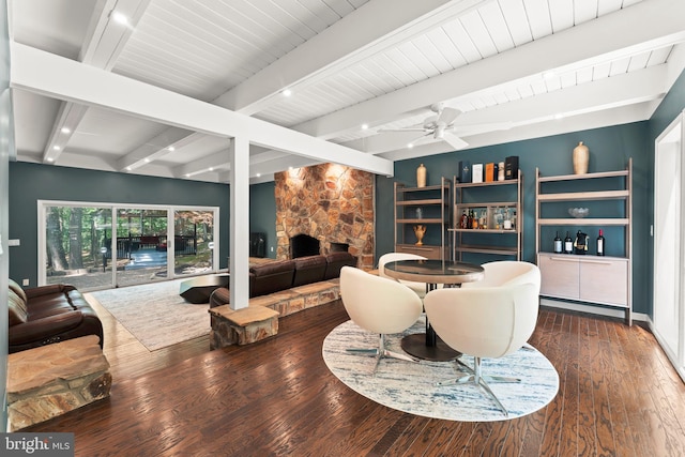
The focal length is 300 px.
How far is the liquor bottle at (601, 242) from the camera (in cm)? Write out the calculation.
Endpoints: (600, 228), (600, 256)
Real span ≈ 36.4 cm
Span in the image = 256 - 228 = 28 px
Distance from the camera = focal length × real span / span in the image = 300 × 36.4 / 28 = 390.0 cm
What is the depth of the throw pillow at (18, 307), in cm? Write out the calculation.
Endpoints: (11, 289), (12, 326)
Real span ≈ 32.9 cm
Span in the image = √((12 - 11)² + (326 - 289)²) = 37 px
Distance from the camera = focal length × real span / span in the image = 300 × 32.9 / 37 = 266.8 cm
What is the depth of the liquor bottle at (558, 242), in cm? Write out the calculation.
Endpoints: (557, 230), (558, 253)
Real span ≈ 32.3 cm
Span in the image = √((558 - 557)² + (253 - 230)²) = 23 px
Distance from the camera = focal length × real span / span in the image = 300 × 32.3 / 23 = 421.3 cm
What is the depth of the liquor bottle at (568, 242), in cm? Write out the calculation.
Endpoints: (568, 231), (568, 253)
Real span ≈ 31.1 cm
Span in the image = 253 - 231 = 22 px
Distance from the camera = focal length × real span / span in the image = 300 × 31.1 / 22 = 424.1 cm
